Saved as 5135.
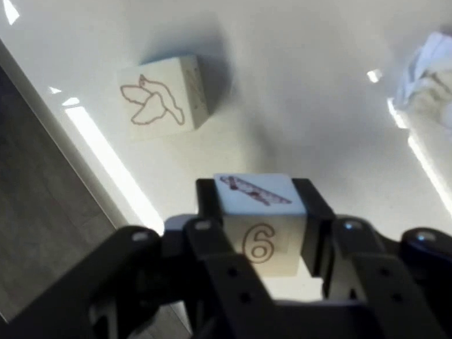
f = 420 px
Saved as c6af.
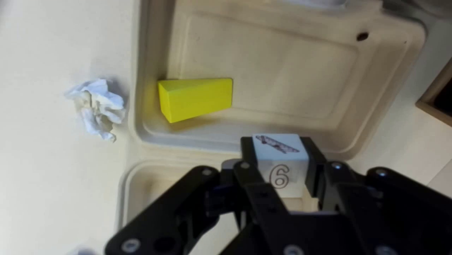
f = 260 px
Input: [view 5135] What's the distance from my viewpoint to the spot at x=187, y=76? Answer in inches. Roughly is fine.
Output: around 7 inches
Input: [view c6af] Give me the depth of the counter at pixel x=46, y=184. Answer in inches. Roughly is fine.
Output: around 10 inches
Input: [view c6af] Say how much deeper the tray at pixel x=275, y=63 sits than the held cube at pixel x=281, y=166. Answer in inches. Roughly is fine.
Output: around 4 inches
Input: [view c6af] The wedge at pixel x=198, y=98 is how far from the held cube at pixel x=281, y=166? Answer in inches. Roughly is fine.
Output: around 4 inches
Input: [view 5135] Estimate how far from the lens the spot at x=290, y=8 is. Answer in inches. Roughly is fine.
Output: around 7 inches
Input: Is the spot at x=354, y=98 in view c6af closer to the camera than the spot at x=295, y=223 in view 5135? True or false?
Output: false
